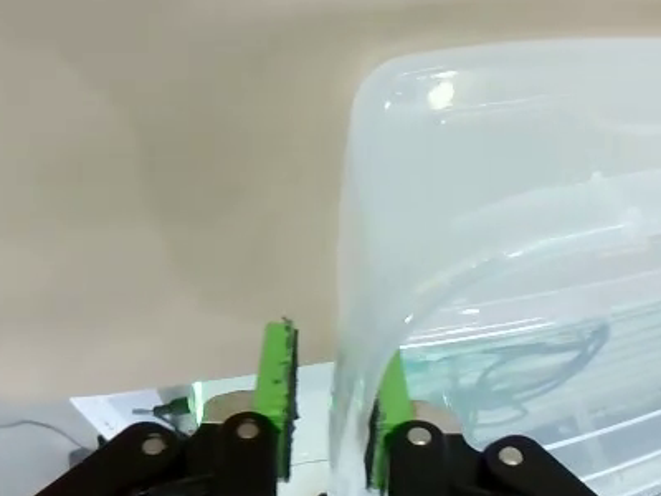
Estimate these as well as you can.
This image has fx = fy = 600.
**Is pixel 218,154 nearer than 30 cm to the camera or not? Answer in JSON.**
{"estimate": true}

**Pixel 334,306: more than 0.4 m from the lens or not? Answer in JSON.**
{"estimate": false}

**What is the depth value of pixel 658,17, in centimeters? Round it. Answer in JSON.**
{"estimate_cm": 19}

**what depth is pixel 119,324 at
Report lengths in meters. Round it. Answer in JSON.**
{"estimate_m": 0.25}

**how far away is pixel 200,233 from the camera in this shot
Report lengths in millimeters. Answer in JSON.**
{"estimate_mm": 220}

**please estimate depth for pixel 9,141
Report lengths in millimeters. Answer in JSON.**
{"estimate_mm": 174}

